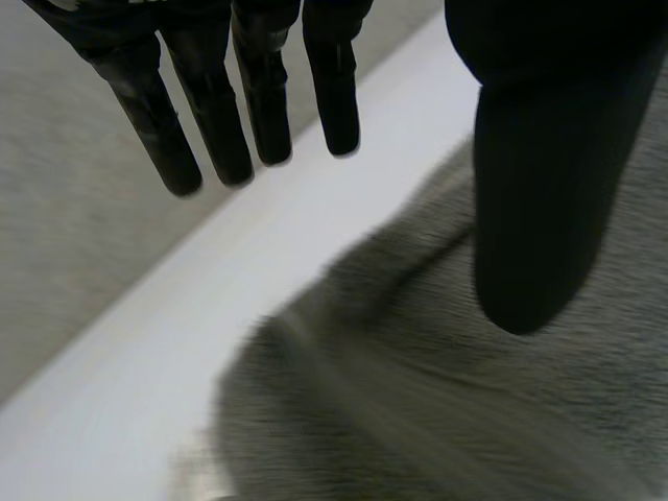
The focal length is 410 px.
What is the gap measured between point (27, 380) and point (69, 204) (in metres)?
0.23

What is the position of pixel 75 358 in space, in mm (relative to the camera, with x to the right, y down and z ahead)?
(-319, 129, 500)

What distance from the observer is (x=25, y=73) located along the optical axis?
46.8cm

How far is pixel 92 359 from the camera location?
1.569 feet

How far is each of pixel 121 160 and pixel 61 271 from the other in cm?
16.2

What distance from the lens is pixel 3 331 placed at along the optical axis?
49.6cm

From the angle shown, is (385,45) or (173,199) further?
(385,45)

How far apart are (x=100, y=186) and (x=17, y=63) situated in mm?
156

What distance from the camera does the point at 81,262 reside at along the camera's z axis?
0.53m

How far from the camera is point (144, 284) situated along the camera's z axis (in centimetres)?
55.1

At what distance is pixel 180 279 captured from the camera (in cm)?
51.7

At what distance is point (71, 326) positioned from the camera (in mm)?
534

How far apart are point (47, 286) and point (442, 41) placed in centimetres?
67.9

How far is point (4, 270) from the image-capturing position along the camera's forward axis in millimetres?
487

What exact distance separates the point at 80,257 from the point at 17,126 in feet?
0.55

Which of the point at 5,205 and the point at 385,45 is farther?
the point at 385,45

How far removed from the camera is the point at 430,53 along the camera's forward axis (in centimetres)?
64.9

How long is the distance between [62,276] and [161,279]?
0.12 metres

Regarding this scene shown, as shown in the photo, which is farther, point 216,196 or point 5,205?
point 216,196

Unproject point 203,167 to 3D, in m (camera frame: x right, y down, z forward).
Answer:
(-0.191, -0.125, 0.592)

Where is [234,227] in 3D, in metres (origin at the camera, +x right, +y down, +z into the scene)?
(-0.134, -0.036, 0.547)
